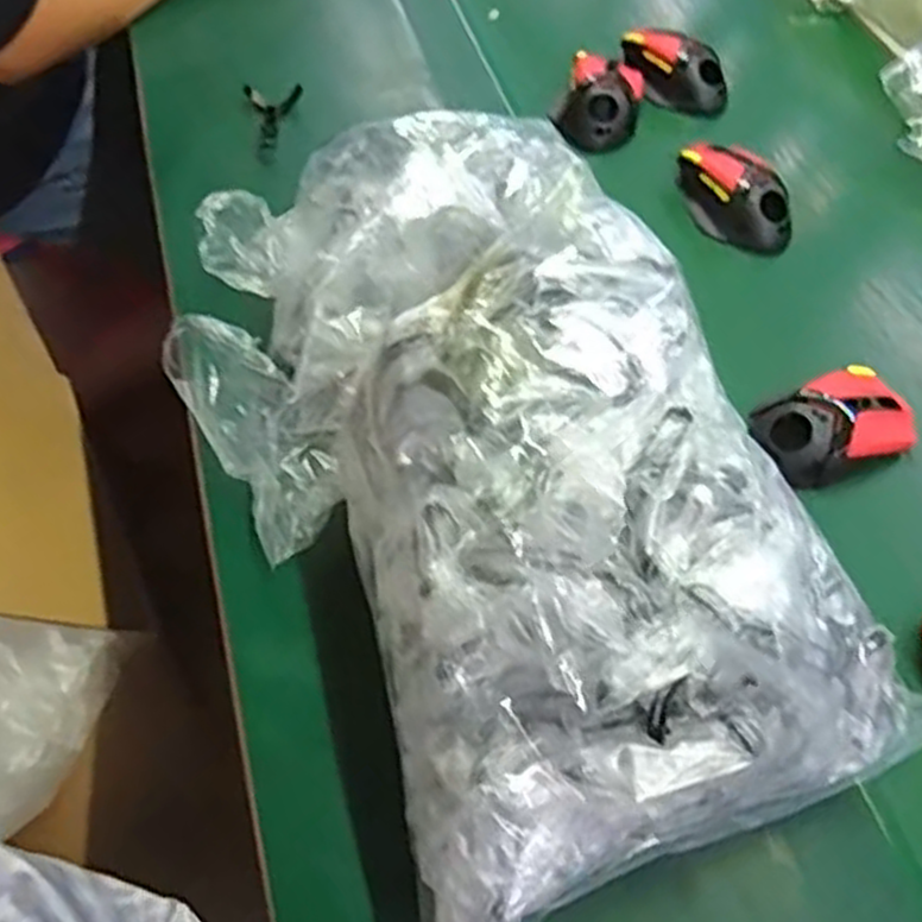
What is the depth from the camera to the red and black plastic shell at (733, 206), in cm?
72.2
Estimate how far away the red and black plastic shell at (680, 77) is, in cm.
81.3
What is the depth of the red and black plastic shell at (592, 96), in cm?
78.5
